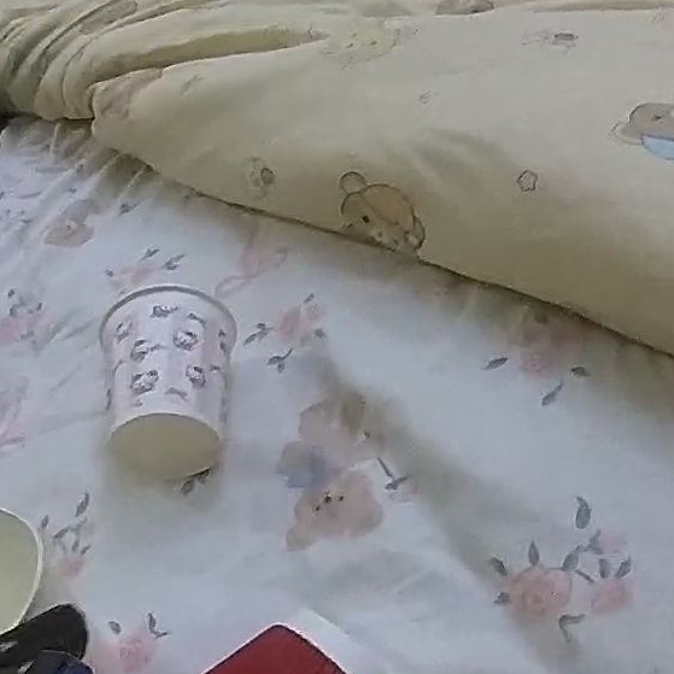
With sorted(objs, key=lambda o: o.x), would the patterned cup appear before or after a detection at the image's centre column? before
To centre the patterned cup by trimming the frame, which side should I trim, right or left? right
